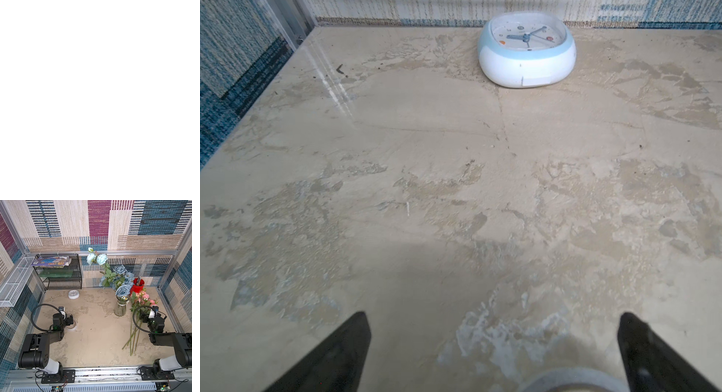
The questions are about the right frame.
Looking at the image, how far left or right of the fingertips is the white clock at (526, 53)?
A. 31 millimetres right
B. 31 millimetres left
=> A. 31 millimetres right
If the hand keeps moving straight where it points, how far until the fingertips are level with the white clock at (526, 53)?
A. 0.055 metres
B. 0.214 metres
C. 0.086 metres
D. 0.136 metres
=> B. 0.214 metres
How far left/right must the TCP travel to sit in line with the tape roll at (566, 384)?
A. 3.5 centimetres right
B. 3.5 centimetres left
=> A. 3.5 centimetres right
